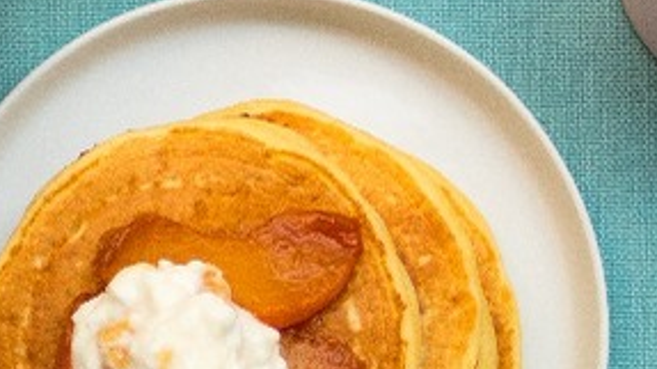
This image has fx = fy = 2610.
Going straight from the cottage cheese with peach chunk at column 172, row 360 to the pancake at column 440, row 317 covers 7.7 cm.
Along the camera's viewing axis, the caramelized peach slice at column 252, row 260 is 62.6 cm out.
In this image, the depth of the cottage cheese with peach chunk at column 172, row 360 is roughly 59.9 cm.
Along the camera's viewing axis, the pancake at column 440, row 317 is 63.8 cm out.
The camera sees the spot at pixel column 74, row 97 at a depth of 67.3 cm.
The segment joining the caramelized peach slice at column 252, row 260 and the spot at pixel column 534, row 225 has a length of 8.7 cm.
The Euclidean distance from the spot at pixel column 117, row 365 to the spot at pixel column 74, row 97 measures 9.2 cm.
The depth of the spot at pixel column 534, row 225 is 66.8 cm.
